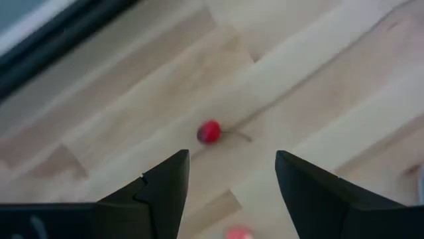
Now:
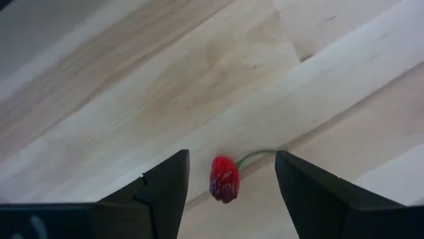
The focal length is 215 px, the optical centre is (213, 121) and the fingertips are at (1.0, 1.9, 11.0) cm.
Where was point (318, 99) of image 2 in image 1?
[268, 85]
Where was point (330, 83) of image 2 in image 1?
[275, 75]
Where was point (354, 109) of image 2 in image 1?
[294, 89]
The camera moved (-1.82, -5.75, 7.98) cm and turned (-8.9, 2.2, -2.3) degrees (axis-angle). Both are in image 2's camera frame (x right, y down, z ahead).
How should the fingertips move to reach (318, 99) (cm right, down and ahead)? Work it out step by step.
Same point in image 1: (268, 85)
Lens distortion: small
Corrected for the turn = (268, 85) rotated by (8.9, -2.2, 2.3) degrees = (263, 52)
Parallax in x = 263 − 318 = -55 px
Pixels from centre = 263 − 213 = 50 px
Depth = (focal length × move right − pixels from centre × move ahead) ÷ parallax = (215 × (-1.82) − 50 × 7.98) ÷ (-55) = (-391.3 − 399) ÷ (-55) = -790.3 ÷ (-55) = 14.4 cm
Right of the camera = (x − centre x) × depth ÷ focal length = (318 − 213) × 14.4 ÷ 215 = 7.0 cm
Down from the camera = (y − centre y) × depth ÷ focal length = (99 − 121) × 14.4 ÷ 215 = -1.5 cm
Offset = (right, down, depth) − fingertips = (7.0, -1.5, 14.4) − (1.0, 1.9, 11.0) = (6.0, -3.4, 3.4) cm
Would closing now pinch that exact spot? no
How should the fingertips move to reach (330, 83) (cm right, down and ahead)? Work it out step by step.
Same point in image 1: (275, 75)
Lens distortion: small
Corrected for the turn = (275, 75) rotated by (8.9, -2.2, 2.3) degrees = (271, 42)
Parallax in x = 271 − 330 = -59 px
Pixels from centre = 271 − 213 = 58 px
Depth = (focal length × move right − pixels from centre × move ahead) ÷ parallax = (215 × (-1.82) − 58 × 7.98) ÷ (-59) = (-391.3 − 462.84) ÷ (-59) = -854.14 ÷ (-59) = 14.5 cm
Right of the camera = (x − centre x) × depth ÷ focal length = (330 − 213) × 14.5 ÷ 215 = 7.9 cm
Down from the camera = (y − centre y) × depth ÷ focal length = (83 − 121) × 14.5 ÷ 215 = -2.6 cm
Offset = (right, down, depth) − fingertips = (7.9, -2.6, 14.5) − (1.0, 1.9, 11.0) = (6.9, -4.5, 3.5) cm
Would closing now pinch that exact spot? no
